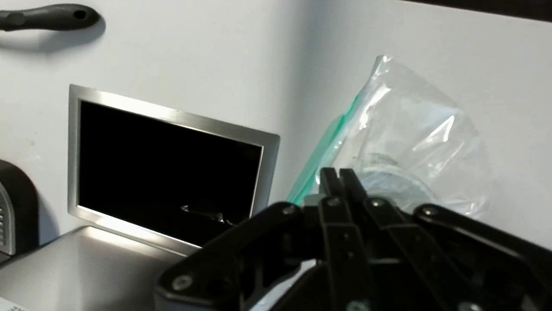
Of the pair pixel 308,127 and pixel 41,167, the one farther out is pixel 41,167.
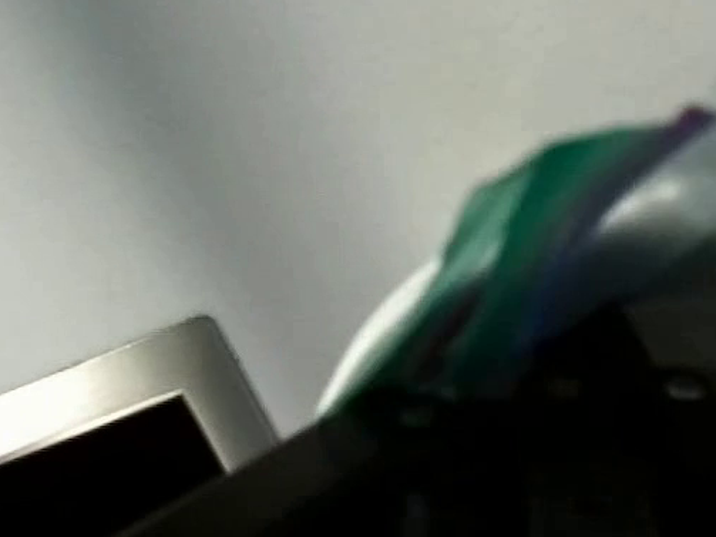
Of the pair pixel 231,81 and pixel 530,507, the one farther out is pixel 231,81.
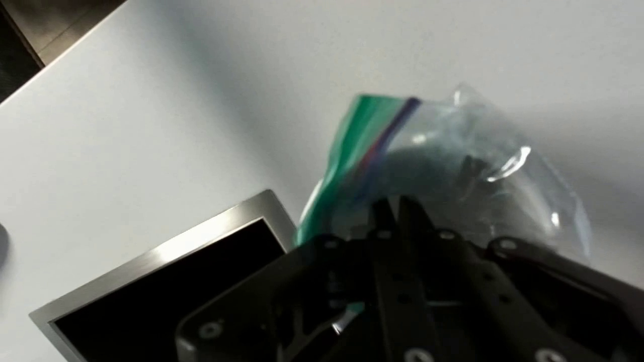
Of the pair pixel 229,214 and pixel 483,281, the one farther out is pixel 229,214.
